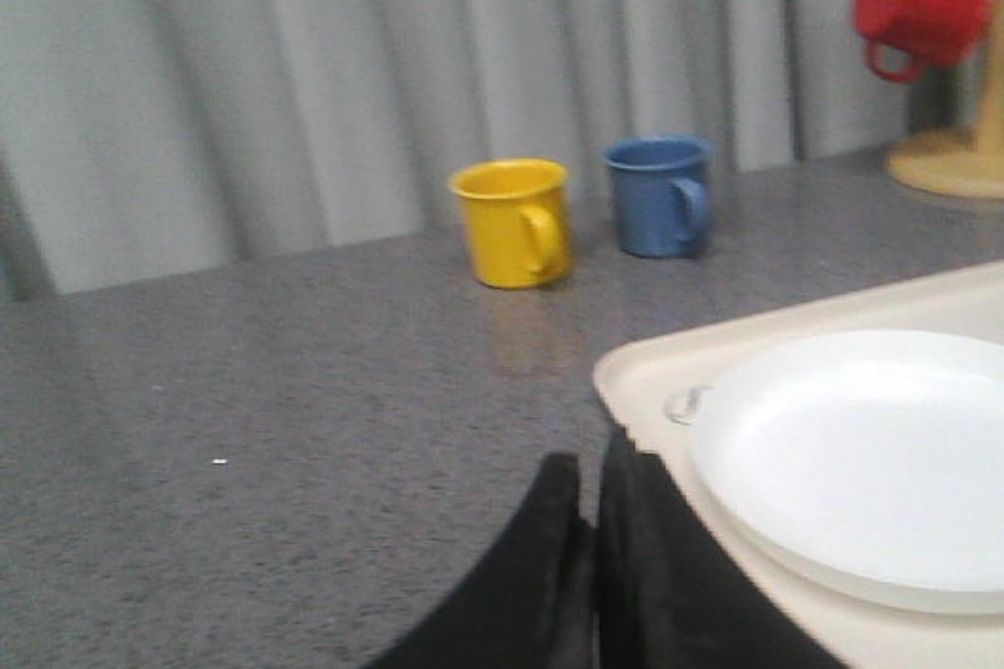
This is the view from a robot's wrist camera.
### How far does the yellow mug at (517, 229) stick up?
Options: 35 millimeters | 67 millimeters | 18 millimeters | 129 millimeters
67 millimeters

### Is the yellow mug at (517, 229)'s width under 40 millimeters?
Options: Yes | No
No

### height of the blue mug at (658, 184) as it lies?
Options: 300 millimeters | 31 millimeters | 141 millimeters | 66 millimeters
66 millimeters

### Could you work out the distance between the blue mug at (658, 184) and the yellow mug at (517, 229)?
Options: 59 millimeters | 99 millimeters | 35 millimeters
99 millimeters

